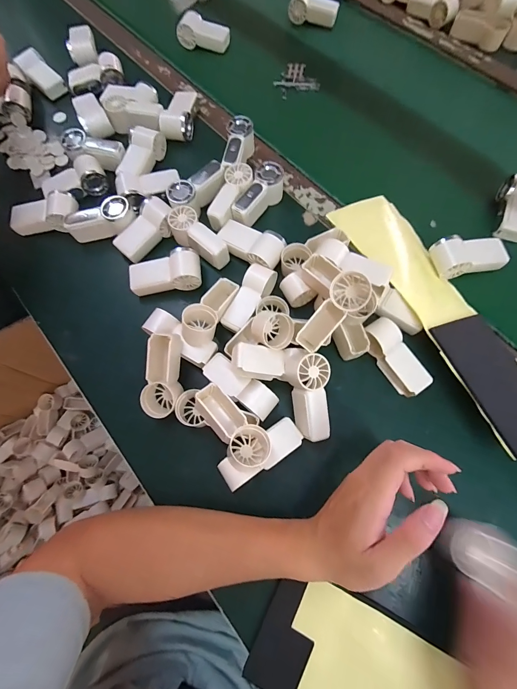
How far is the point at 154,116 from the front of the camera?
0.499 m

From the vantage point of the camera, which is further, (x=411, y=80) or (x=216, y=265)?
(x=411, y=80)

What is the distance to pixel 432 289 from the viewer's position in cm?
42.3

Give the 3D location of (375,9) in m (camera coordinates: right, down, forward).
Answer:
(0.238, -0.682, 0.645)

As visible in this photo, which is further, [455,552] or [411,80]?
[411,80]

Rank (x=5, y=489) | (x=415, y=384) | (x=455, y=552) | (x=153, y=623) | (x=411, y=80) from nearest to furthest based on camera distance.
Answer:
1. (x=455, y=552)
2. (x=415, y=384)
3. (x=153, y=623)
4. (x=411, y=80)
5. (x=5, y=489)

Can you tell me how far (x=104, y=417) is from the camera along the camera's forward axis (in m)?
0.401

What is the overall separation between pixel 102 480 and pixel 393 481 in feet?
2.261

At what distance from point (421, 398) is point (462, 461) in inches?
3.09

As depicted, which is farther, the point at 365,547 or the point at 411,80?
the point at 411,80

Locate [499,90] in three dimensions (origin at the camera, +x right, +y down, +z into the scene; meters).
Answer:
(0.421, -0.444, 0.552)

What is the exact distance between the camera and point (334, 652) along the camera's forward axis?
30.1 cm

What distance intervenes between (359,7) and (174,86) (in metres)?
0.429

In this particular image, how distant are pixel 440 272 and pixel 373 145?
285 mm

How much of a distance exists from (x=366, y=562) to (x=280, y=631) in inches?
5.58

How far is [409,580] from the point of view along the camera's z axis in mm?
314

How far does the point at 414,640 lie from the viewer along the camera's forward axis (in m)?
0.300

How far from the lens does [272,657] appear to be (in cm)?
29.6

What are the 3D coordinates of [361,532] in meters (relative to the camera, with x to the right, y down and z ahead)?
(0.079, 0.143, 0.241)

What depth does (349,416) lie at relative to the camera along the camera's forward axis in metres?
0.385

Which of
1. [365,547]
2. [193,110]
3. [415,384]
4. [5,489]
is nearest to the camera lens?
[365,547]

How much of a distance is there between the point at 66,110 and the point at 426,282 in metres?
0.685

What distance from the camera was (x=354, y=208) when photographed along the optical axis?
46.7 centimetres
